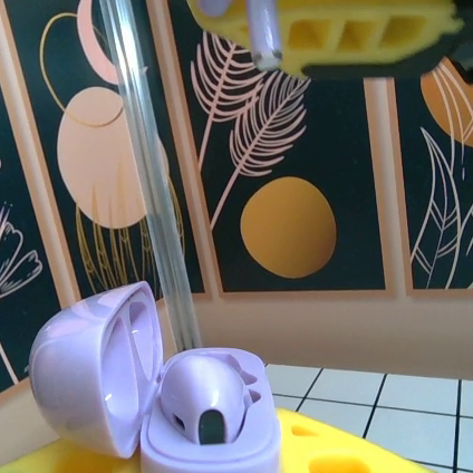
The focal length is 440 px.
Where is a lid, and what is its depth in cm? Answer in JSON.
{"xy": [96, 354], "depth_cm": 6.7}
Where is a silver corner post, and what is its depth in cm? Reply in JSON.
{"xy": [118, 21], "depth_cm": 79.7}
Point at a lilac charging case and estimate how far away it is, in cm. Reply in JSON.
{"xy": [106, 393], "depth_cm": 7.0}
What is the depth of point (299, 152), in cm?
72.7
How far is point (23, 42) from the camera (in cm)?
65.4
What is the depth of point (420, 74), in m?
0.125
